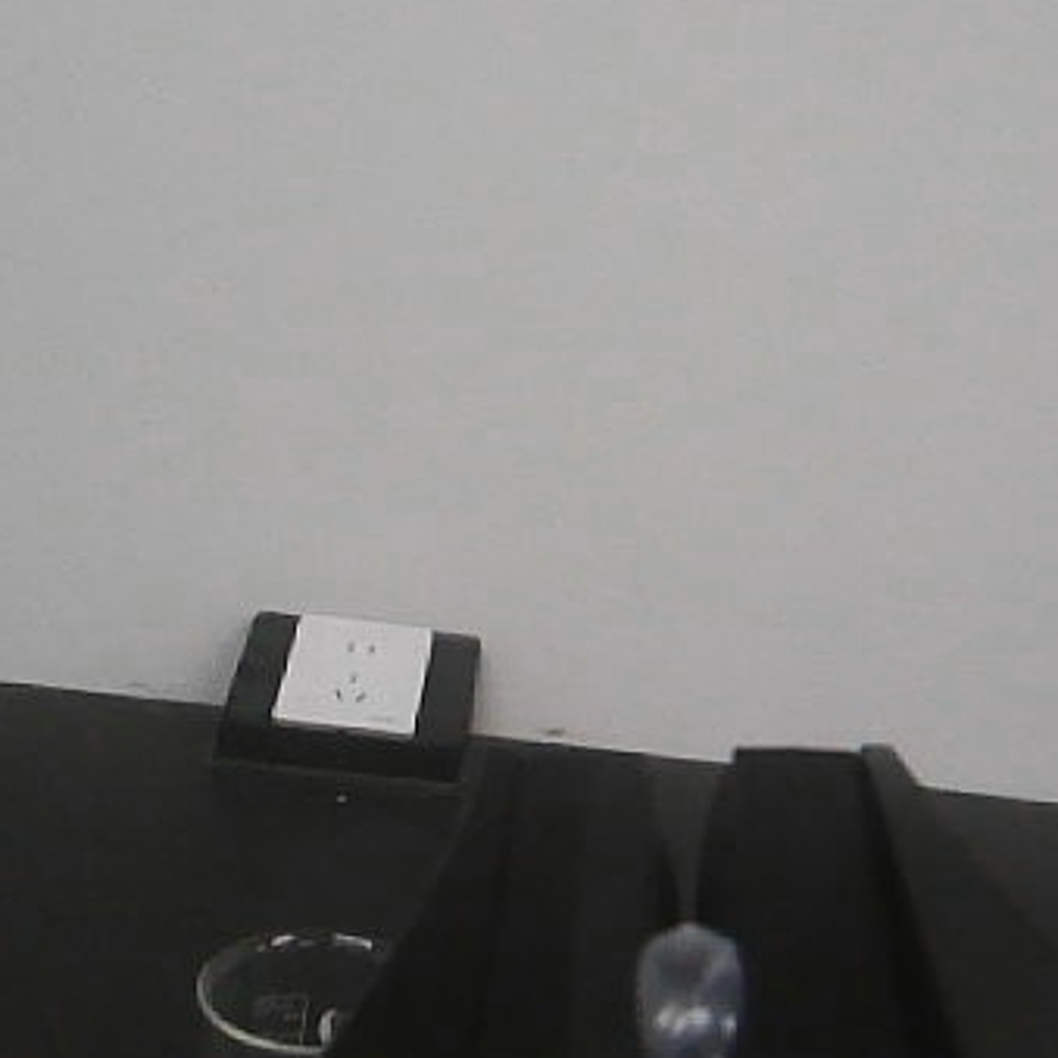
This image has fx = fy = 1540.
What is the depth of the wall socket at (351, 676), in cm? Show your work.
True size ≈ 8.8 cm
Edge pixels: (285, 666), (424, 687)
Apparent size = √((424 - 285)² + (687 - 666)²) = 141 px
Distance from the camera = focal length · true size / apparent size = 1540 · 8.8 / 141 = 96.1 cm
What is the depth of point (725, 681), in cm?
105.1
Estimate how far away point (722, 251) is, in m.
0.996
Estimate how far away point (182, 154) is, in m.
0.964
